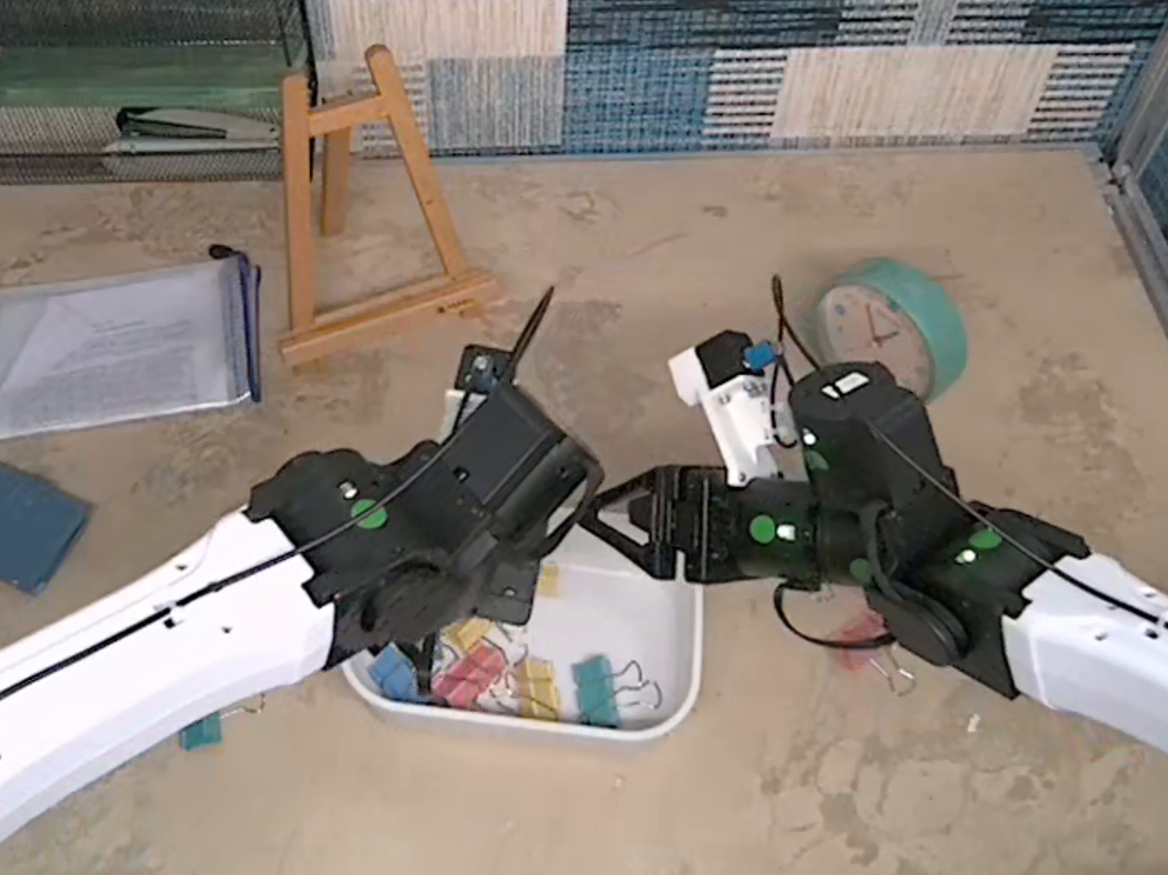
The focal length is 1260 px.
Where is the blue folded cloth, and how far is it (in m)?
(2, 512), 0.978 m
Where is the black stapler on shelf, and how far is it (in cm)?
(139, 119), 112.1 cm
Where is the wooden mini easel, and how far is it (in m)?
(372, 245), 1.169 m
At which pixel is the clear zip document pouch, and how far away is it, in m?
(62, 357), 1.081 m
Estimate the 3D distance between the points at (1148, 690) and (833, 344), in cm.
53.6
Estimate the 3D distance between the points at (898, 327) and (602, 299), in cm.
26.1
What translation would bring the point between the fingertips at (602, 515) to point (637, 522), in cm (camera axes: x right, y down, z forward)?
2.5, 0.7, 1.6
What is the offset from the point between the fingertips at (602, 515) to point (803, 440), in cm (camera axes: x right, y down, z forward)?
9.1, -6.7, -14.8
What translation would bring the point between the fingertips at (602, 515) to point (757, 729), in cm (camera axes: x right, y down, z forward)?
11.5, 16.2, 6.9
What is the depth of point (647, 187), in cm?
121.5
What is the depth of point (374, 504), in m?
0.546
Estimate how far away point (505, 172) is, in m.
1.225
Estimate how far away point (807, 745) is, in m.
0.877
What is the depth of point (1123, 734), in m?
0.558
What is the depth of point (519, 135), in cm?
124.3
